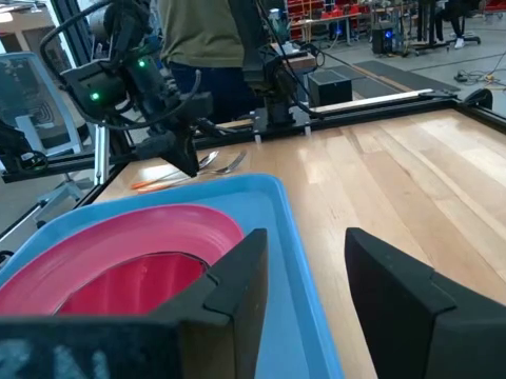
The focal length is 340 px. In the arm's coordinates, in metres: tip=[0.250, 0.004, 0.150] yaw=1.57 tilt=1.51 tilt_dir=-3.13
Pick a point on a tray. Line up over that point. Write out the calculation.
Tray: at (297, 353)
Spot straight below the gripper: below the image
Error right in the image ≈ -0.019 m
Error up in the image ≈ 0.097 m
Image right, in the arm's axes = (cos(yaw), sin(yaw)) = (cos(1.57), sin(1.57)) = (0.001, 1.000)
Image up, in the arm's axes = (-sin(yaw), cos(yaw)) = (-1.000, 0.001)
Move = error right × image right + error up × image up = -0.019 × (0.001, 1.000) + 0.097 × (-1.000, 0.001) = (-0.097, -0.019) m
Goal = tip + move = (0.250, 0.004) + (-0.097, -0.019) = (0.153, -0.015) m
Distance to move = √((-0.097)² + (-0.019)²) = 0.099 m
Lined up before the move (within 0.02 m)? 0.099 ≥ 0.02, so no
